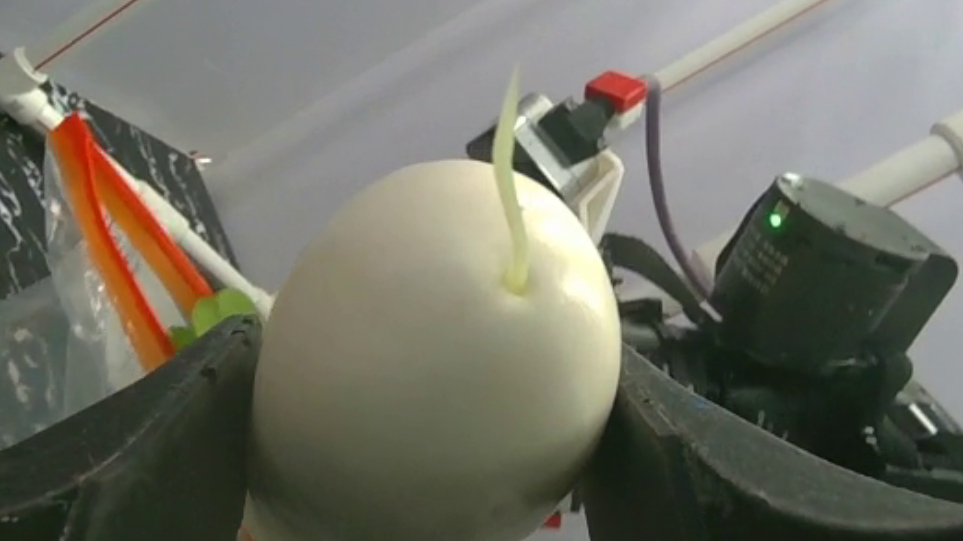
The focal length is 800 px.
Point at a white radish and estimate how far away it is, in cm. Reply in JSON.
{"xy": [438, 372], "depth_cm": 10.6}
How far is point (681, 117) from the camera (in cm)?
87.4
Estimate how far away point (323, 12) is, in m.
0.902
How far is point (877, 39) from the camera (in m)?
0.823
